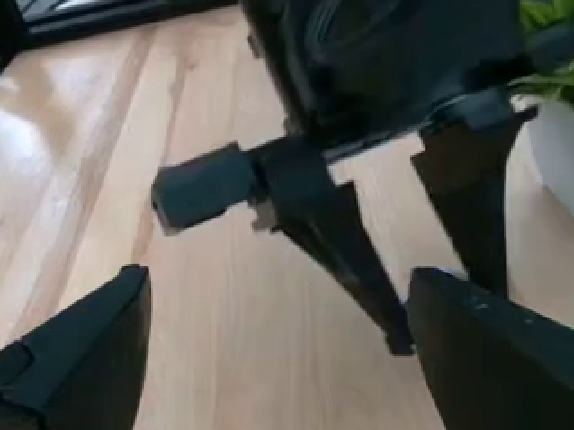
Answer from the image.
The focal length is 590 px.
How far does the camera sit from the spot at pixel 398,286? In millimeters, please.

roughly 292 mm

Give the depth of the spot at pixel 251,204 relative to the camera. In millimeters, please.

roughly 212 mm

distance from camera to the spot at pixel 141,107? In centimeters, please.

roughly 49.9 cm

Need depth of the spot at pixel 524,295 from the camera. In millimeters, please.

roughly 277 mm

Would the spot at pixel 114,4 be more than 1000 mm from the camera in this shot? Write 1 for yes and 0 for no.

0

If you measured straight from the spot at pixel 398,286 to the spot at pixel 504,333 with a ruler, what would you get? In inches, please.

roughly 8.4 in

